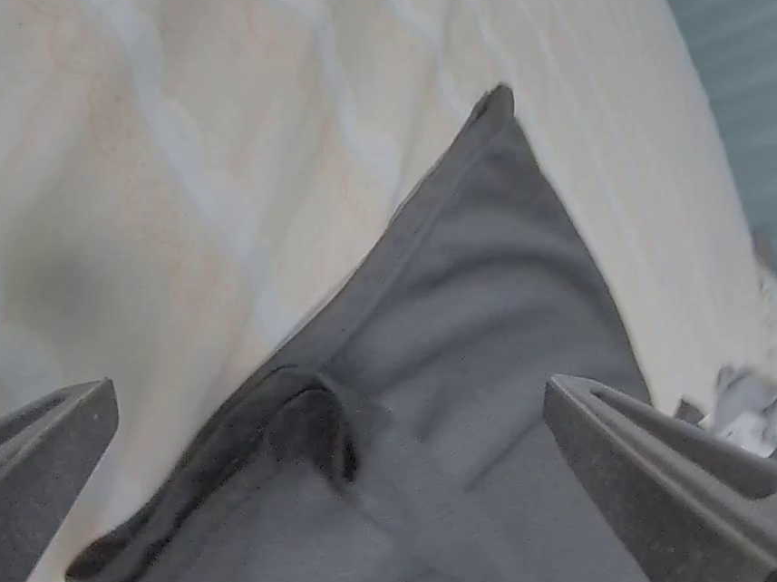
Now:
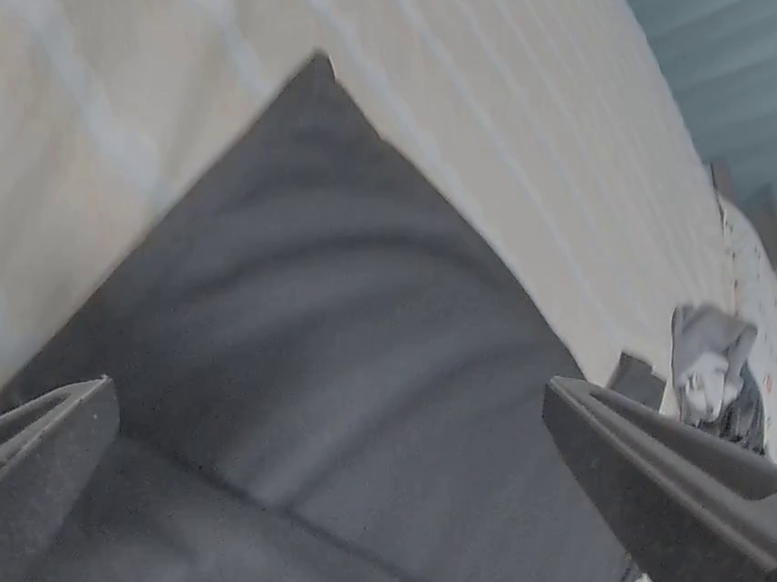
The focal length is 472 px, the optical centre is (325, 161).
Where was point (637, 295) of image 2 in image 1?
[696, 346]
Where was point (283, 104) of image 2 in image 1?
[476, 128]
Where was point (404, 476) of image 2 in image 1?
[539, 476]
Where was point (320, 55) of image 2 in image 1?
[504, 87]
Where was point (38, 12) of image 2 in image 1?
[301, 10]
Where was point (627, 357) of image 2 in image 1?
[685, 404]
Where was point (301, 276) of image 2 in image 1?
[489, 284]
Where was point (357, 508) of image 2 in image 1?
[506, 501]
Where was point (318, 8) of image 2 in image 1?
[489, 44]
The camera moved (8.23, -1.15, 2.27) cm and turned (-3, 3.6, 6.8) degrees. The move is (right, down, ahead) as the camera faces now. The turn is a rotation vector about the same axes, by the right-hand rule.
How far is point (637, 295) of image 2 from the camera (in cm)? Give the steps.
Same point in image 1: (696, 346)
Lens distortion: too large to triangulate
Depth by eye: about 49.1 cm
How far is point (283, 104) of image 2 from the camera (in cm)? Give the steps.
Same point in image 1: (476, 128)
Lens distortion: small
Corrected for the turn = (476, 128) rotated by (3, -3.6, -6.8) degrees = (438, 88)
Disparity in x = 438 - 283 = 155 px
Pixels from centre = 438 - 325 = 113 px
Depth = (focal length * move right - pixels from centre * move ahead) / disparity = (472 * 8.23 - 113 * 2.27) / 155 = (3884.56 - 256.51) / 155 = 3628.05 / 155 = 23.4 cm
